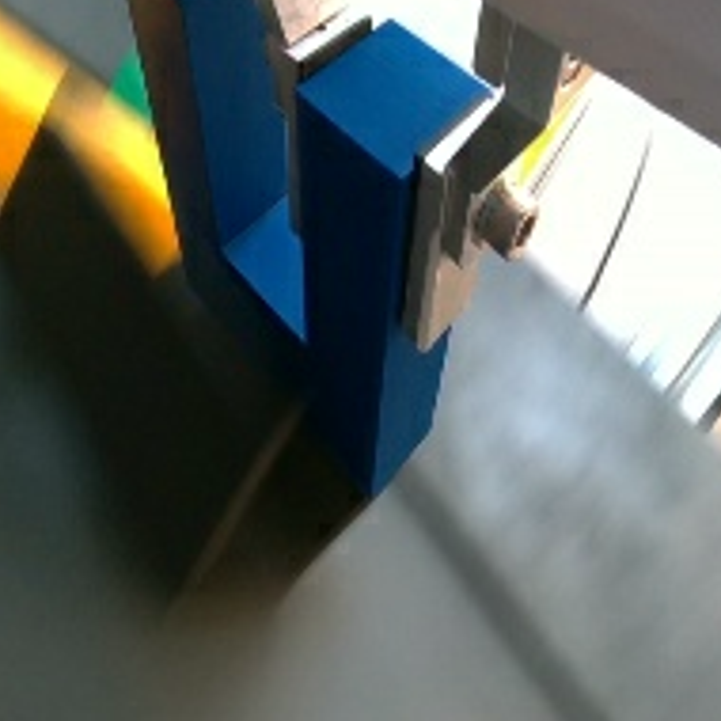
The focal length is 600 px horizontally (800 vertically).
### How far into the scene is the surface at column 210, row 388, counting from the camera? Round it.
14 centimeters, roughly.

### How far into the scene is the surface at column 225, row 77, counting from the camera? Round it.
16 centimeters, roughly.

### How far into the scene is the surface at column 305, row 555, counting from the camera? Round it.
19 centimeters, roughly.

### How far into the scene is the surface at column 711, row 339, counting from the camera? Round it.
51 centimeters, roughly.

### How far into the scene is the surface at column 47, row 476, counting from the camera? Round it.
14 centimeters, roughly.

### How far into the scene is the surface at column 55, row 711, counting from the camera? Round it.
10 centimeters, roughly.

